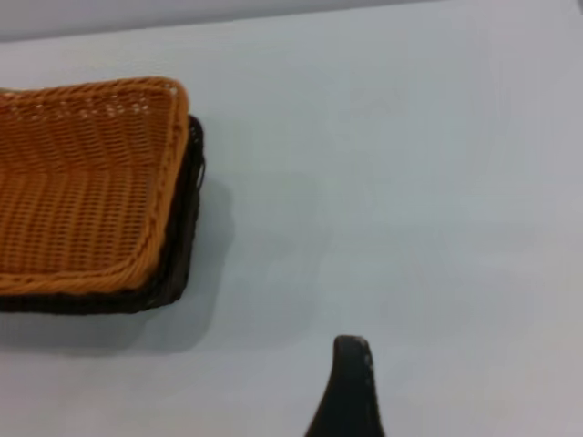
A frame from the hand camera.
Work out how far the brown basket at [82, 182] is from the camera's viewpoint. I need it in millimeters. 578
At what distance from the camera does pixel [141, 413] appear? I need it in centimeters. 47.5
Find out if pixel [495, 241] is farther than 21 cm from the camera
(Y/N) Y
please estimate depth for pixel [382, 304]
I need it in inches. 19.7
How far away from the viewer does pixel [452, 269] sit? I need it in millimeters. 511
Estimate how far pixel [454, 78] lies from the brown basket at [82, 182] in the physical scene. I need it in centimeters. 42.2
